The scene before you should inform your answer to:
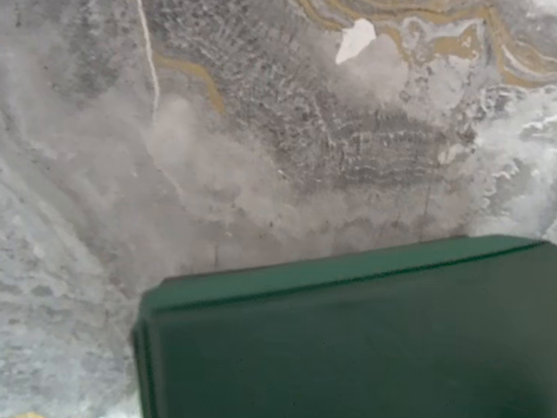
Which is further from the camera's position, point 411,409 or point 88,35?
point 88,35

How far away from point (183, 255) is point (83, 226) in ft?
0.076

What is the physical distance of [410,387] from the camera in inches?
3.62

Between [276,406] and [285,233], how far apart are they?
0.050 meters

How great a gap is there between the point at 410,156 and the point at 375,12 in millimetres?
36

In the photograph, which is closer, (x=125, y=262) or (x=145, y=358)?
(x=145, y=358)

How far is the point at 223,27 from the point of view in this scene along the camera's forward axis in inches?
4.91

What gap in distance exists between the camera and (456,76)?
0.412 ft

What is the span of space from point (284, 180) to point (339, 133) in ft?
0.059

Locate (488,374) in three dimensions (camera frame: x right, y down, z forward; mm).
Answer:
(42, 31, 95)

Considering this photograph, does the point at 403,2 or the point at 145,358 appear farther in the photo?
the point at 403,2

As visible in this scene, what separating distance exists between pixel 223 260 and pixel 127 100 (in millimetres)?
42

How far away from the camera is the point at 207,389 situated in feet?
0.289

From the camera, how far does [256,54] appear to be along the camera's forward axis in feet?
0.412

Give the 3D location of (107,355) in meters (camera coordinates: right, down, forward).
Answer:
(-0.039, 0.032, 0.138)

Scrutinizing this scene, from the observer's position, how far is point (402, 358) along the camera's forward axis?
91 mm

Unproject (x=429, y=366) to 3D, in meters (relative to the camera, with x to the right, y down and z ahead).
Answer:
(0.029, 0.028, 0.092)

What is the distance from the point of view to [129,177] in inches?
5.14

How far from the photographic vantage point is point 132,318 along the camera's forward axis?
136mm

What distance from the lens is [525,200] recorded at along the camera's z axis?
13.1 centimetres
